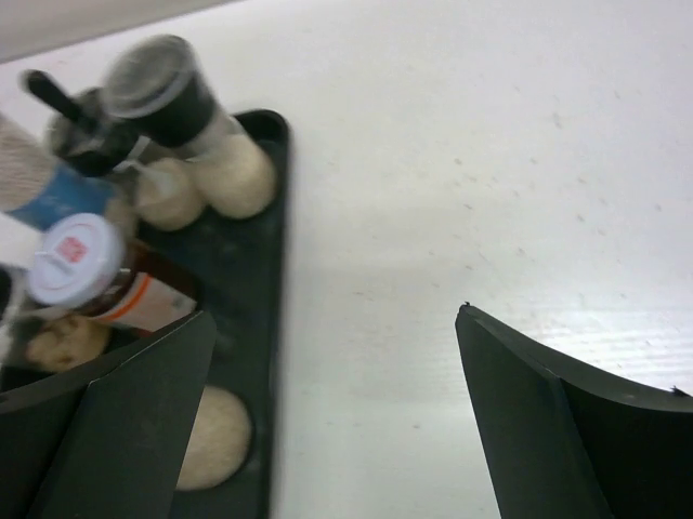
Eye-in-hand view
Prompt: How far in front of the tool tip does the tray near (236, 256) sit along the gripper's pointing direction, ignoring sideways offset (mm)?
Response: The fingertips would draw even with the tray near (236, 256) after a forward move of 143 millimetres.

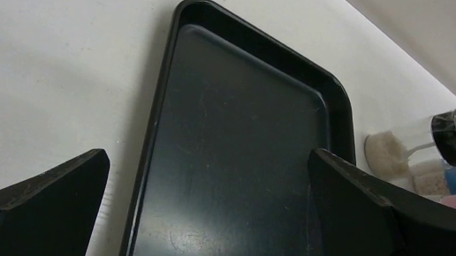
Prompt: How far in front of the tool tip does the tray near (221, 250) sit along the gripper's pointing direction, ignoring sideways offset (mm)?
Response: The fingertips would draw even with the tray near (221, 250) after a forward move of 10 millimetres.

